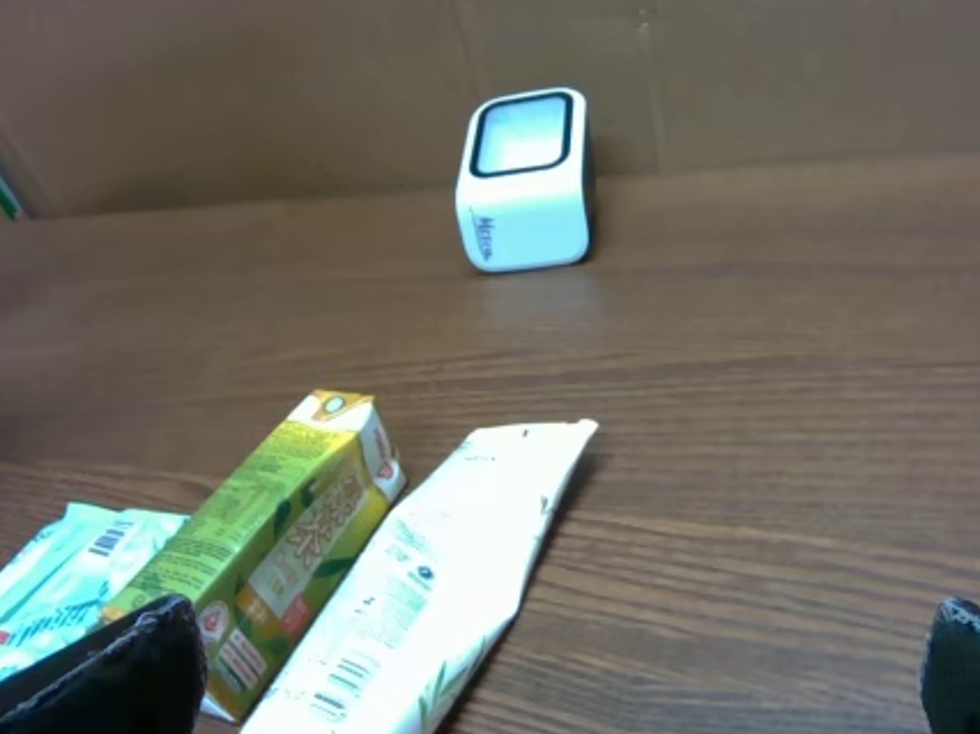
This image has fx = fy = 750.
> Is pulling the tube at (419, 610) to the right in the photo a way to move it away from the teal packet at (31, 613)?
yes
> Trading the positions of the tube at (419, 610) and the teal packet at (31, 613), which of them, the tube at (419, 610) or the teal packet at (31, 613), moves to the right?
the teal packet
